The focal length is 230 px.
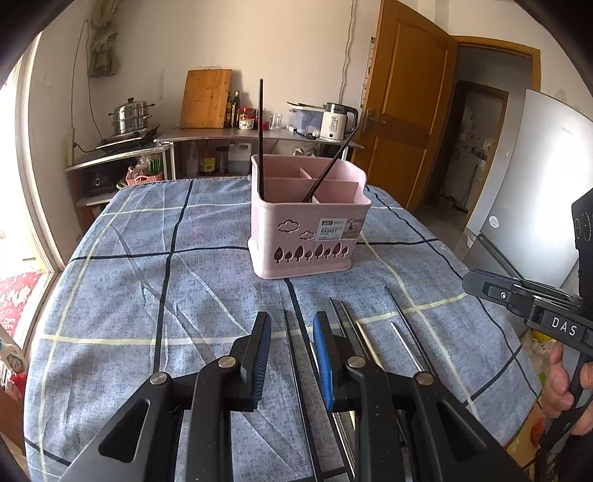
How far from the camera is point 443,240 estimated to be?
2030 mm

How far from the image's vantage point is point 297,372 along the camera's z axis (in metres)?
0.204

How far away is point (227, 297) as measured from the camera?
26.1 cm

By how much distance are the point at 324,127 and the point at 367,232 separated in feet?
3.364

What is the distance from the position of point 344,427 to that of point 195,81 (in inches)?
68.07

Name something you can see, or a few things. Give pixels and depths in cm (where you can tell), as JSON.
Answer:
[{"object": "upright chopstick", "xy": [260, 141]}, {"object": "pink basket", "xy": [307, 222], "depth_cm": 26.4}, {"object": "tabletop", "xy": [111, 281], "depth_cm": 24.1}, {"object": "leaning chopstick", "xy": [330, 167], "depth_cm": 27.4}]

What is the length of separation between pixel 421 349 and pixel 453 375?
0.060 meters

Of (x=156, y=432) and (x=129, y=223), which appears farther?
(x=129, y=223)

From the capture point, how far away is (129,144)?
86.6 cm

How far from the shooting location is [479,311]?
289 mm

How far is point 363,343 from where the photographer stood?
9.30 inches

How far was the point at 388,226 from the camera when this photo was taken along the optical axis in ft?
1.514

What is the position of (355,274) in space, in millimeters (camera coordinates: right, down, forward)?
(91, 21, 326)

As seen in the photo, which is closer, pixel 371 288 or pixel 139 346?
pixel 139 346

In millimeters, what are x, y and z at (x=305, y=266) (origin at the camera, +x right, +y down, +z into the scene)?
(16, 9, 311)

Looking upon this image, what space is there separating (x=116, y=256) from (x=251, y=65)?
60.55 inches

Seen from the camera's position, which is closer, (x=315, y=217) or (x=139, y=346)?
(x=139, y=346)

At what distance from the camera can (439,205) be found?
285.2 centimetres
